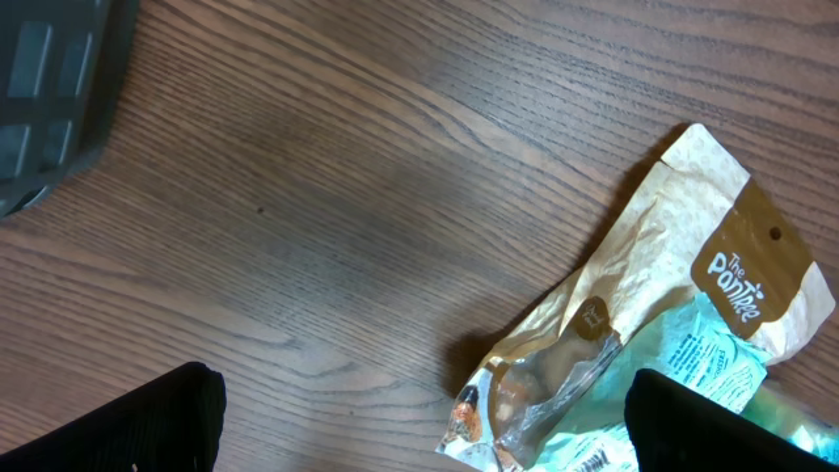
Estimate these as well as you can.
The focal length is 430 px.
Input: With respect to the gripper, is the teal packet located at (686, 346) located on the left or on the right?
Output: right
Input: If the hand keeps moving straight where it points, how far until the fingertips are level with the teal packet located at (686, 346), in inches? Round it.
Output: 3 inches
